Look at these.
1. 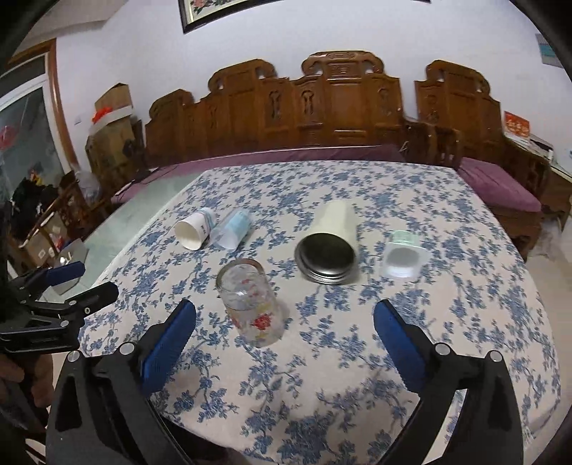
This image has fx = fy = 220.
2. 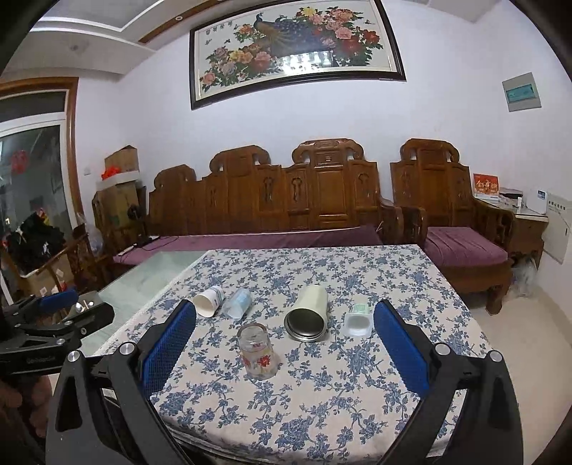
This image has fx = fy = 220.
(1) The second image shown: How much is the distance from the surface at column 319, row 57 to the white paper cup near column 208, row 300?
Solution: 179.2 centimeters
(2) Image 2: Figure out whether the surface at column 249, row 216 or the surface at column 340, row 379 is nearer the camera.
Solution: The surface at column 340, row 379
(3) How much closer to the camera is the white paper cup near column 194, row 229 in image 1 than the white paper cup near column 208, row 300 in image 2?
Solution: 13.7 centimeters
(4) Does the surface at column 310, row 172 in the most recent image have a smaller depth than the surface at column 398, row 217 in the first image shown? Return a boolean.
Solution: False
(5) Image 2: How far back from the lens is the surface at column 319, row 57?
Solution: 125.0 centimeters
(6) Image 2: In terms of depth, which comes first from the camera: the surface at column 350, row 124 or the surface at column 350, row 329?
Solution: The surface at column 350, row 329
